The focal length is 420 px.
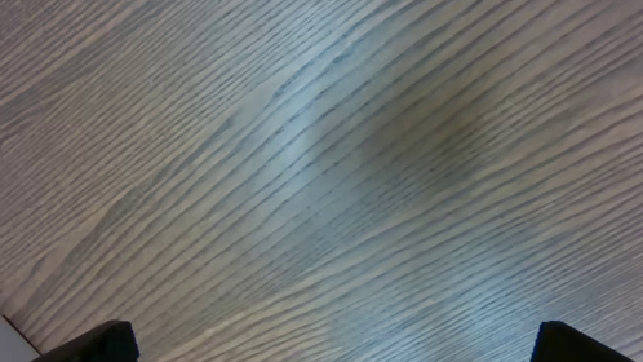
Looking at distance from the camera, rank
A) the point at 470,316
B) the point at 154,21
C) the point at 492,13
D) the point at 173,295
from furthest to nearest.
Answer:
1. the point at 173,295
2. the point at 470,316
3. the point at 154,21
4. the point at 492,13

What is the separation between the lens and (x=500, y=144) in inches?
10.57

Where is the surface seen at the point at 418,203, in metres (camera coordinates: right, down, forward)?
(0.066, 0.015, 0.284)

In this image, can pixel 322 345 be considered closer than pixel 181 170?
No

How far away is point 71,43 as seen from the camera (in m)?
0.28

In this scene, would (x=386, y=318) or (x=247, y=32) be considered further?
(x=386, y=318)

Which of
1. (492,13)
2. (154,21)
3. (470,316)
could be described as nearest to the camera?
(492,13)

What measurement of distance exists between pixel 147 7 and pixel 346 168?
6.54 inches

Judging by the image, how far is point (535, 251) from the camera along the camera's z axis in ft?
0.93

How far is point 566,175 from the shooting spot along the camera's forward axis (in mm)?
269

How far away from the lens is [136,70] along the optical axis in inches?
11.18

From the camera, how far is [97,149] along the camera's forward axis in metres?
0.30

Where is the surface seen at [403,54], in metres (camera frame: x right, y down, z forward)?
(0.051, -0.079, 0.263)

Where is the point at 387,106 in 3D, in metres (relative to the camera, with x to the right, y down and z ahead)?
(0.043, -0.048, 0.271)

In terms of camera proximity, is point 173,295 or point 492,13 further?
point 173,295

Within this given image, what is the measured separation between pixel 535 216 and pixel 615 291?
8.1 cm

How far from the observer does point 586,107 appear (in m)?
0.26

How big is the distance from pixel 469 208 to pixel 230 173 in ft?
0.54

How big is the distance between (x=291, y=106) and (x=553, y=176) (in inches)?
6.99

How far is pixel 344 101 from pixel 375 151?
0.04m

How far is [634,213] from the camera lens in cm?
27.0

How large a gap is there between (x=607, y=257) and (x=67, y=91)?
1.273ft

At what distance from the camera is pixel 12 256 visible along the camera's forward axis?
0.33m
